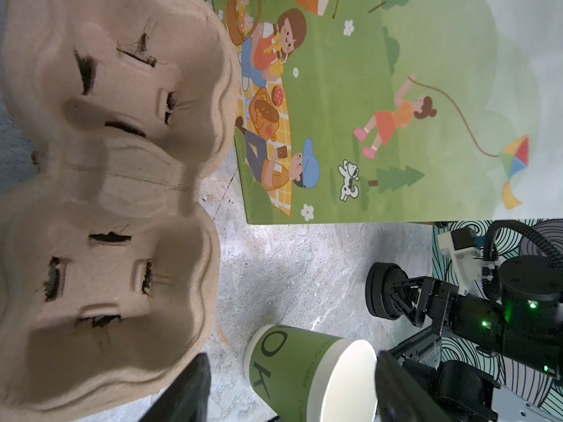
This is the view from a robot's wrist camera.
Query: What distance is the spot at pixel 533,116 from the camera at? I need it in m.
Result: 0.115
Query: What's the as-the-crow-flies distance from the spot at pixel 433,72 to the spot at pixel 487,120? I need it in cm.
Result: 3.7
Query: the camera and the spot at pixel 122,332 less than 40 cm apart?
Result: Yes
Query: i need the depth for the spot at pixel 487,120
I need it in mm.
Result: 127
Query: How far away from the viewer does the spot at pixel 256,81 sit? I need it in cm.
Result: 23.5
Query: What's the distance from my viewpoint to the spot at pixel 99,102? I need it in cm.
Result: 16.1
